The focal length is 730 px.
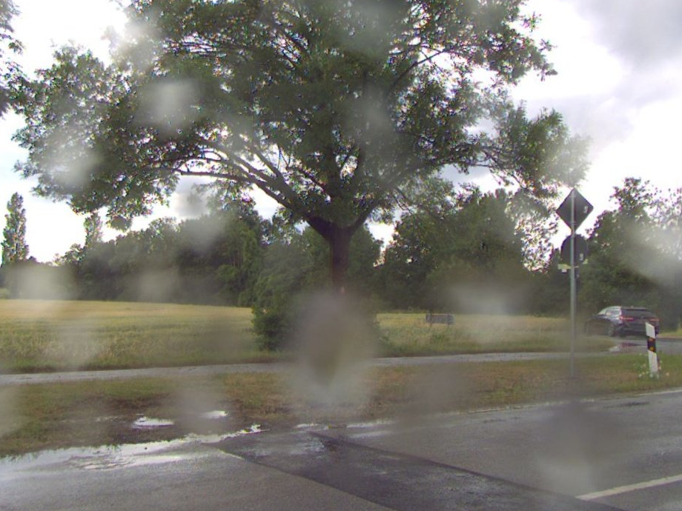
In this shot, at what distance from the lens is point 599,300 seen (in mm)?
59283

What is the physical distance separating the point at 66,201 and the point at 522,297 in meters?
58.2

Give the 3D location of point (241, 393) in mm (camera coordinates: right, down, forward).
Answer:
(-1459, 1929, 10472)

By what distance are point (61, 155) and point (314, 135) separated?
6.31 metres

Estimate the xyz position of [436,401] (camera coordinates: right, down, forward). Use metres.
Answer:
(1.22, 1.85, 9.89)

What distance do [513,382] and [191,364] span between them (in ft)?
20.3

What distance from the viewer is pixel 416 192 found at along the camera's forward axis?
25272mm

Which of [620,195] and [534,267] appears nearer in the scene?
[620,195]

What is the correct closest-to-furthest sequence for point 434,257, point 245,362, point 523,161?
point 245,362, point 523,161, point 434,257

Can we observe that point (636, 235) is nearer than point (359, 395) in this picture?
No

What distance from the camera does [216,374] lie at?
12.2 metres

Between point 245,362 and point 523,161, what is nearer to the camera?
point 245,362

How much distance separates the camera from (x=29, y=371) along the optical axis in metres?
12.6

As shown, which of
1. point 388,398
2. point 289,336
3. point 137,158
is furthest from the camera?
point 289,336

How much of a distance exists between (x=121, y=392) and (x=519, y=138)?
47.9 feet

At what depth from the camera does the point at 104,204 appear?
15.6 m

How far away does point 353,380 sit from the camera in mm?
12326

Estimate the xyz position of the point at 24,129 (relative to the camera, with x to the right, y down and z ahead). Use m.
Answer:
(-7.55, -2.90, 16.57)

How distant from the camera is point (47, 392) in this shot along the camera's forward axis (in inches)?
386

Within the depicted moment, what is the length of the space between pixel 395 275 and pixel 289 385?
65.1 meters

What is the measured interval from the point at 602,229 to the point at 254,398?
5319cm

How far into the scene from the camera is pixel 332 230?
67.4 feet

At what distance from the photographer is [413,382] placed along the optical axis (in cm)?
1242
